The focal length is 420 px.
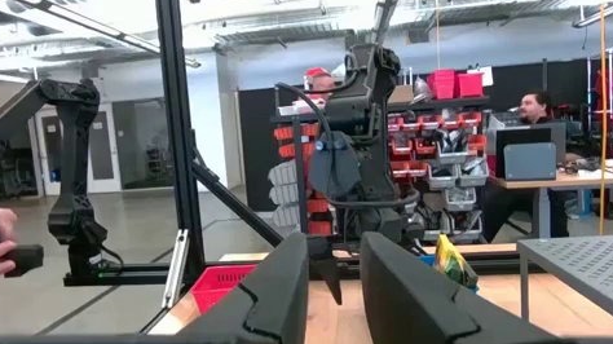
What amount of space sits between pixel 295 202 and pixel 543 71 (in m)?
2.551

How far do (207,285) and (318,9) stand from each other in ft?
13.842

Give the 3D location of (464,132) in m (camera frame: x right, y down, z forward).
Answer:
(0.865, -0.215, 2.327)

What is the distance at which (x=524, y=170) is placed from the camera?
216.9 cm

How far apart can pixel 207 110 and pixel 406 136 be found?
9.613 feet

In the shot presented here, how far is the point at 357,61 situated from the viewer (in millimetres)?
683

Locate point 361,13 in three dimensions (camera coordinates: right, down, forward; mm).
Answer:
(578, -1674, 4487)

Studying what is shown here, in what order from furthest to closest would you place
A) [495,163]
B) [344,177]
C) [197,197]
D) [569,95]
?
[569,95], [495,163], [197,197], [344,177]

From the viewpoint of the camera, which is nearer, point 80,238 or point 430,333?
point 430,333

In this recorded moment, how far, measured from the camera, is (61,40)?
4474 millimetres

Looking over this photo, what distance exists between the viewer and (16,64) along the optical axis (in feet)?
14.902

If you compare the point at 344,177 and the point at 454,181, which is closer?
the point at 344,177

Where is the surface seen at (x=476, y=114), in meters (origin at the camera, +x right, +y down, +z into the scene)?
(0.926, -0.313, 2.322)

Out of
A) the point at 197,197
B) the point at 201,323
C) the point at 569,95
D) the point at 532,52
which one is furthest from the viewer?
the point at 532,52

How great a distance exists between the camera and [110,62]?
15.620 feet

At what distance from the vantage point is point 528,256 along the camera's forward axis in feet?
1.473

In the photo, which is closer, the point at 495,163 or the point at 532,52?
the point at 495,163

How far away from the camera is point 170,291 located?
0.712m

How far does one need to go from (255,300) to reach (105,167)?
17.325ft

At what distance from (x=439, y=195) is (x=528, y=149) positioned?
0.524m

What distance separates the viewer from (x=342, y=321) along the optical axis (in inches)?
23.90

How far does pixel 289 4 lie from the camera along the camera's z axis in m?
4.325

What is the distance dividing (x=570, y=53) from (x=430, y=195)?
3020 millimetres
